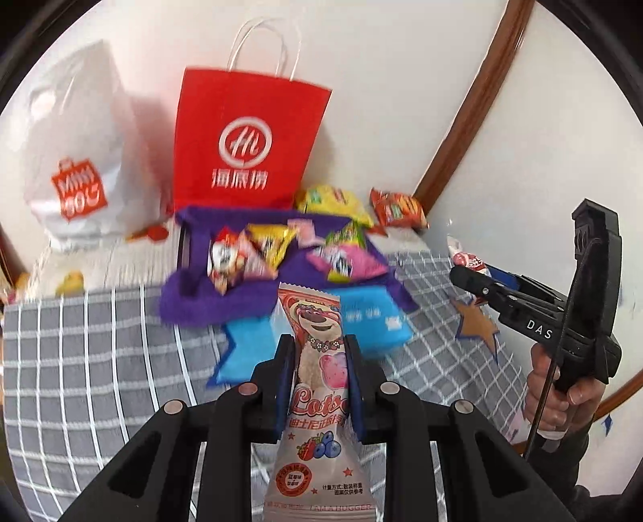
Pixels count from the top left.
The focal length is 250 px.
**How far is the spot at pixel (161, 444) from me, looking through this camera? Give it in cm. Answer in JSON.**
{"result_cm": 4.5}

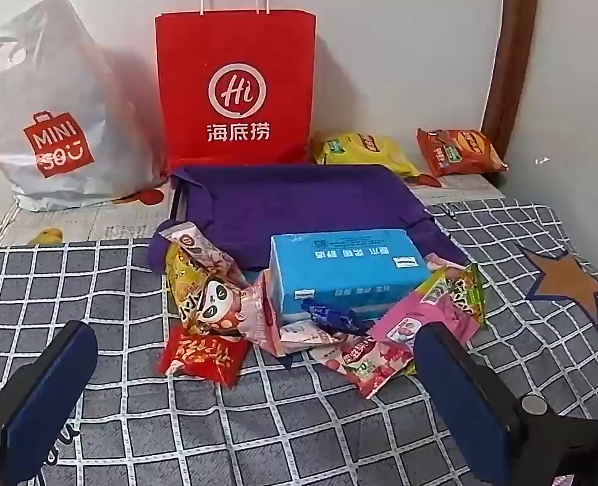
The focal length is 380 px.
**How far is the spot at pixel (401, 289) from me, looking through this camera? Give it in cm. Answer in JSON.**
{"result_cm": 36.6}

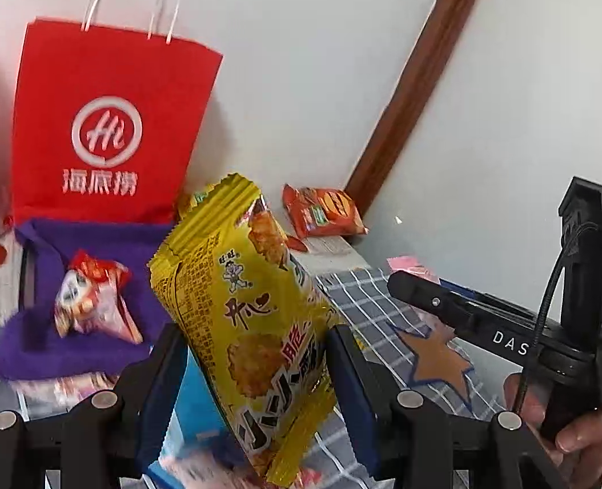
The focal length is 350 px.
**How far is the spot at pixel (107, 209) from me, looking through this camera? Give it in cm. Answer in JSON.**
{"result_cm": 39.4}

